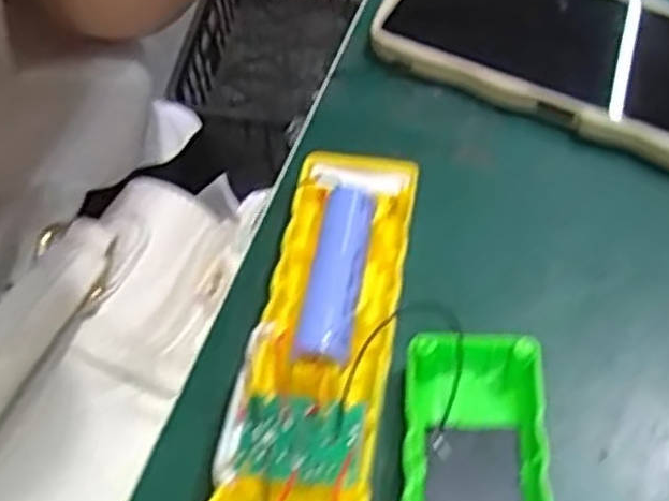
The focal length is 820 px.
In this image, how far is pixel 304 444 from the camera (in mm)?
240

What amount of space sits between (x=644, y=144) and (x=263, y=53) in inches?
44.64

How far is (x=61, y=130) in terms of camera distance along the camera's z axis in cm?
32.2

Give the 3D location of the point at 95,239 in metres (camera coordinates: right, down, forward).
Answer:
(-0.074, -0.004, 0.269)

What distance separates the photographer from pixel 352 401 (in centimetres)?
24.9

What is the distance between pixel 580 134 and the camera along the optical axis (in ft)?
1.066

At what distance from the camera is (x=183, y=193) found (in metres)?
0.300

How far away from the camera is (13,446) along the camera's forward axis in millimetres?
263

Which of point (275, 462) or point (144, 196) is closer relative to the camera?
point (275, 462)

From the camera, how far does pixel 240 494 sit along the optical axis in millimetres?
246

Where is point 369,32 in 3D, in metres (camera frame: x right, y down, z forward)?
(0.015, -0.094, 0.353)

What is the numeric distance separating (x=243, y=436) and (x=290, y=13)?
1.289 m

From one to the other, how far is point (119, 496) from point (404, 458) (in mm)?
97

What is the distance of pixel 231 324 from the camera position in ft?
0.957

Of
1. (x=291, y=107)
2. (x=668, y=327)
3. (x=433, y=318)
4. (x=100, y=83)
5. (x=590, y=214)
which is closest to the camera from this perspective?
(x=433, y=318)

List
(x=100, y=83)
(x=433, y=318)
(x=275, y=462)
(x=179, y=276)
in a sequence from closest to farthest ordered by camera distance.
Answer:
(x=275, y=462) → (x=433, y=318) → (x=179, y=276) → (x=100, y=83)

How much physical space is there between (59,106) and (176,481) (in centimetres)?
14.6

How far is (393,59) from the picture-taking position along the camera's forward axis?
1.150ft

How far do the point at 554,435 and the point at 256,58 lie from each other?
2.968 feet

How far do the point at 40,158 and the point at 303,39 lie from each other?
112.1 cm

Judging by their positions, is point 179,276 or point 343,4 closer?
point 179,276

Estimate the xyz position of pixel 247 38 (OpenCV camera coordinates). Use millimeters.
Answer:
(-144, -358, 1403)

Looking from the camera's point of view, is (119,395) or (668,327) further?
(668,327)
